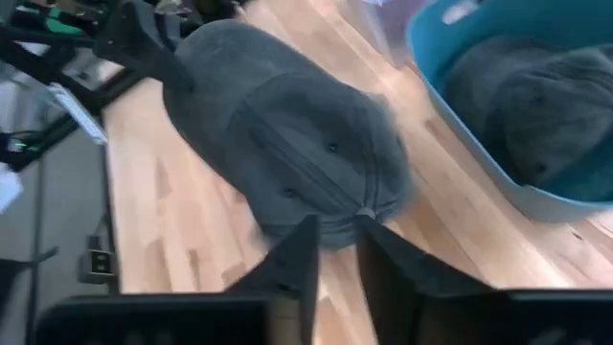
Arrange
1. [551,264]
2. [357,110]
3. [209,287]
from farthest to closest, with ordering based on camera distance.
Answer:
[209,287]
[551,264]
[357,110]

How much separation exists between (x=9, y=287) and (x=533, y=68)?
277.3 cm

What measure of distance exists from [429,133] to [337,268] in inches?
8.46

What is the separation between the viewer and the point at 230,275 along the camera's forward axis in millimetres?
441

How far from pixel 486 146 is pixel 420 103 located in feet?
0.44

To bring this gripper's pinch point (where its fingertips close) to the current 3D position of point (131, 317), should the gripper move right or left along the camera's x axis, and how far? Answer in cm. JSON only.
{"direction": "left", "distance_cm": 3.1}

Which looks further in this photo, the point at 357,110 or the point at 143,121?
the point at 143,121

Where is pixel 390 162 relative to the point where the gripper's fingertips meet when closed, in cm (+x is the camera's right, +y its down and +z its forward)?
(4.6, -2.6, 11.5)

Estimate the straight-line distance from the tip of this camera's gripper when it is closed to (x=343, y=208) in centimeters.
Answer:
11.8

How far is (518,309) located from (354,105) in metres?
0.20

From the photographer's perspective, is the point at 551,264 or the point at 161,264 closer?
the point at 551,264

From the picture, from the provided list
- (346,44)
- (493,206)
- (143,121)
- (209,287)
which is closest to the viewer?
(493,206)

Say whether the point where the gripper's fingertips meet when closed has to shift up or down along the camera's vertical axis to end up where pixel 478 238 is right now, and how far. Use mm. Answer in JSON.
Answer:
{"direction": "down", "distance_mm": 55}

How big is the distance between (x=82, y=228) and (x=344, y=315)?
7.133 ft

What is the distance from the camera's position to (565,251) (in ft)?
1.01

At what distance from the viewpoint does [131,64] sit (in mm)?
261

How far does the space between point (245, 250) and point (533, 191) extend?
0.35 meters

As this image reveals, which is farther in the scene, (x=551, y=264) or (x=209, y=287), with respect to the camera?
(x=209, y=287)

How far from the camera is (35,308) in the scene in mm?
1806

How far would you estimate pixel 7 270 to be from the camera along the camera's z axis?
1918 millimetres

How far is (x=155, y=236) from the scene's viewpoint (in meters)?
0.53

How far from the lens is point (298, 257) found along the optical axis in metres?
0.07

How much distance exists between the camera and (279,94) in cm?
23.1

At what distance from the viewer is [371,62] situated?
19.81 inches

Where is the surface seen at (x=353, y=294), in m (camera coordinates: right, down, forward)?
(0.050, 0.146, 0.368)

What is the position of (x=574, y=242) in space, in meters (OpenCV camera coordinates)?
(0.265, 0.071, 0.310)

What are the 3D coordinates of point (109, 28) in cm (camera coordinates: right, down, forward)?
(-16.6, -11.8, 25.1)
